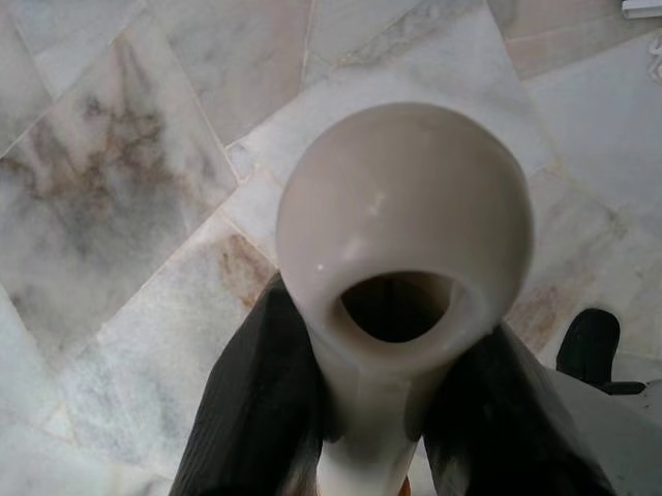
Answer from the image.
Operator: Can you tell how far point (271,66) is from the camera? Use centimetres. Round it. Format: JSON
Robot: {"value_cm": 66}
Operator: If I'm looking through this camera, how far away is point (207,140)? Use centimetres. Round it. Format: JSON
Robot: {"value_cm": 67}
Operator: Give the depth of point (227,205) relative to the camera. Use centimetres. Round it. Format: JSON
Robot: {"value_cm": 67}
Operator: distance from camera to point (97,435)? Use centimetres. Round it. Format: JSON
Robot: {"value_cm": 69}
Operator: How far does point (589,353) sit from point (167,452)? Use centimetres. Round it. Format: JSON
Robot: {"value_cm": 67}
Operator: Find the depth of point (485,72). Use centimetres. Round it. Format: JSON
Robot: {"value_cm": 64}
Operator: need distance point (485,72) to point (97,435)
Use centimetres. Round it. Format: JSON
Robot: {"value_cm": 85}
